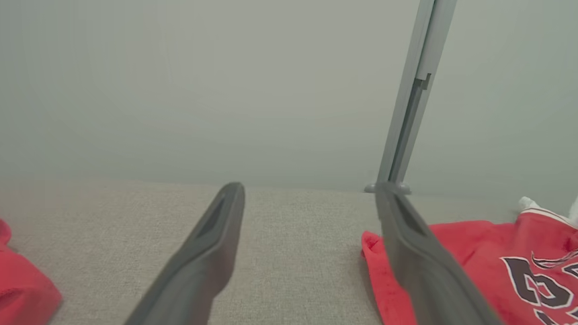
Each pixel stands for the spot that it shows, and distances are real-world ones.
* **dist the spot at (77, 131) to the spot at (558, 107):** 103.3 cm
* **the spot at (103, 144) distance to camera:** 67.9 cm
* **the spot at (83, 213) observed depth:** 36.0 cm
